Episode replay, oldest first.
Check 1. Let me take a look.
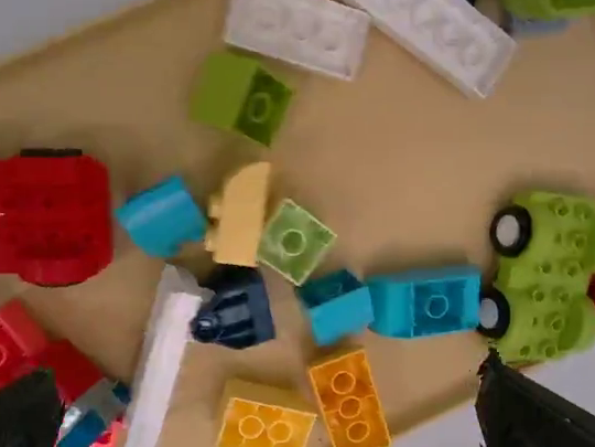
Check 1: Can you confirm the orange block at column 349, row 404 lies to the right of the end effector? Yep.
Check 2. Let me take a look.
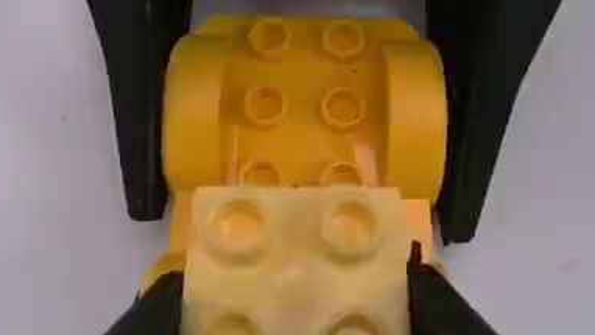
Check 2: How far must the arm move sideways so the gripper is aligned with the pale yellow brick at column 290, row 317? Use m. 0.001 m to the left.
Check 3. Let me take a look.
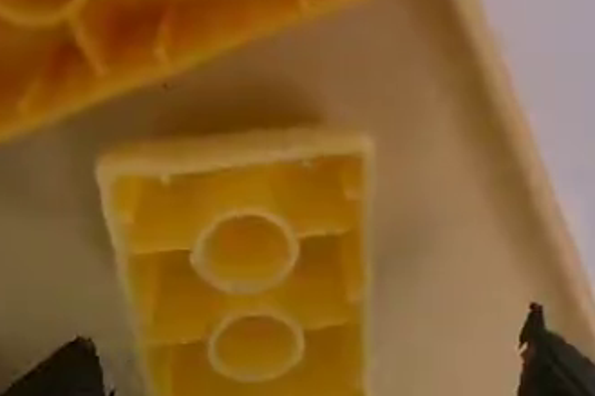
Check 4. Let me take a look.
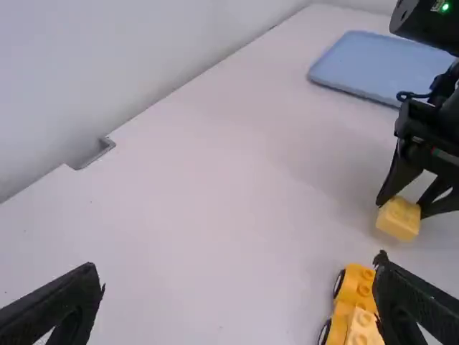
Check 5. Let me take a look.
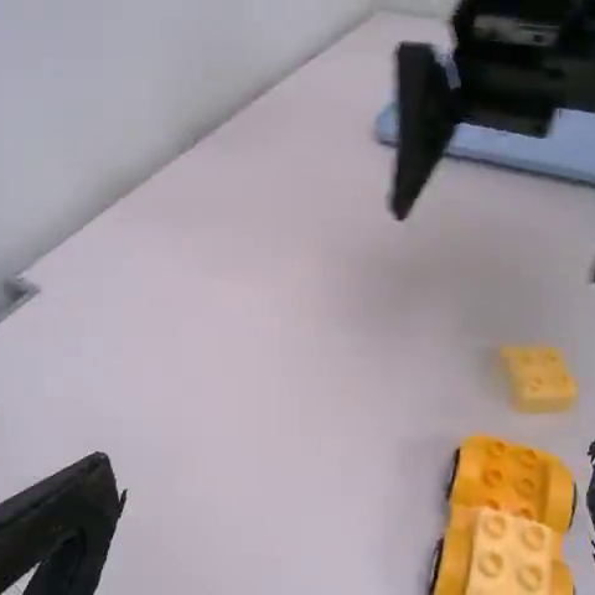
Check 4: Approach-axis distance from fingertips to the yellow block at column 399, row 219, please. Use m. 0.156 m.
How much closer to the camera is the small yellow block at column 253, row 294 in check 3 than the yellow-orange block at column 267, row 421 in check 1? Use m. 0.135 m.
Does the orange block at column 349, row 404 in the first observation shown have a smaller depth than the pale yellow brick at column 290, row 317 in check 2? Nope.
